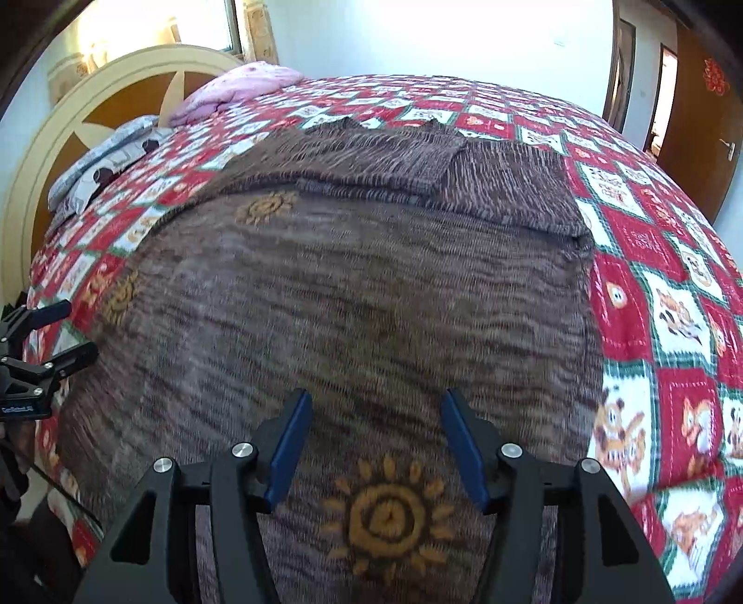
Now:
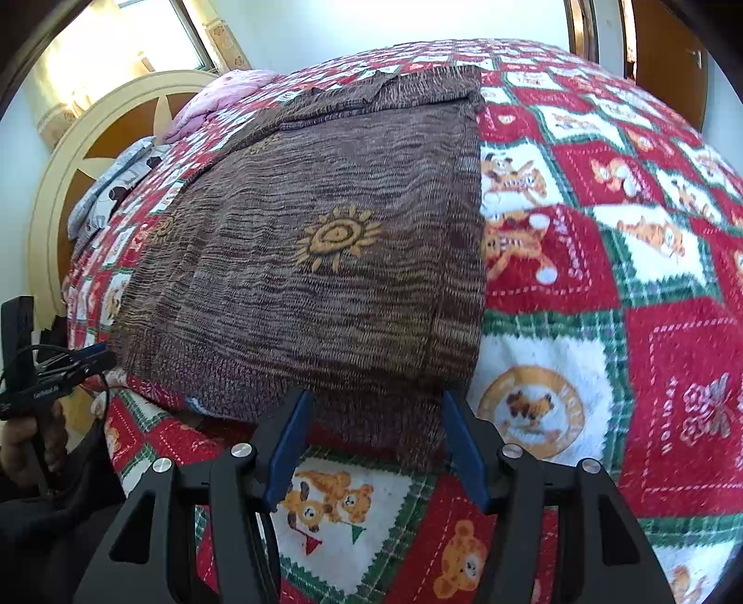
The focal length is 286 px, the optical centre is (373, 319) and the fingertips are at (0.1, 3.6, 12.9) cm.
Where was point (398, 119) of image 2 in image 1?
[485, 250]
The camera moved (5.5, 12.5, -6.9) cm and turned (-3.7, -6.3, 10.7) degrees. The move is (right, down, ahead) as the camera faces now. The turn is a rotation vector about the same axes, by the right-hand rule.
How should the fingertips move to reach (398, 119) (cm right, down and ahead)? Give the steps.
Match in image 1: (485, 250)
Lens distortion: significant, but it mostly cancels in the depth
Without the rotation = (485, 250) rotated by (3.7, 6.3, -10.7) degrees = (508, 202)
Parallax in x = 508 - 398 = 110 px
Pixels from centre = 508 - 373 = 135 px
Depth = (focal length · move right - pixels from centre · move ahead) / parallax = (286 · 5.5 - 135 · (-6.9)) / 110 = (1573 - (-931.5)) / 110 = 2504.5 / 110 = 22.8 cm
Right of the camera ≈ 2.4 cm
Down from the camera ≈ -19.5 cm
Offset = (right, down, depth) - fingertips = (2.4, -19.5, 22.8) - (0.1, 3.6, 12.9) = (2.3, -23.1, 9.9) cm
Is that point where the fingertips would close? no
